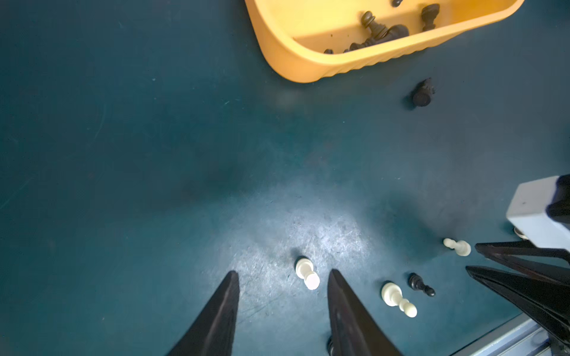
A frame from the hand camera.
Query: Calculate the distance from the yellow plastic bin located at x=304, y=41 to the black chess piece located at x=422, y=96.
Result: Roughly 13.3 cm.
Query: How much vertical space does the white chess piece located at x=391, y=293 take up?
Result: Roughly 2.8 cm.
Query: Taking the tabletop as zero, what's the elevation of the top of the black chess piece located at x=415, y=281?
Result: Roughly 1.9 cm.
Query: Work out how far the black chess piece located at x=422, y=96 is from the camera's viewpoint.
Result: Roughly 20.7 cm.
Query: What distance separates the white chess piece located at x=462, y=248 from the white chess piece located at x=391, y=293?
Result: Roughly 10.0 cm.
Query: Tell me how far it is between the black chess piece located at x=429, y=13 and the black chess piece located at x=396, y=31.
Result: Roughly 5.8 cm.
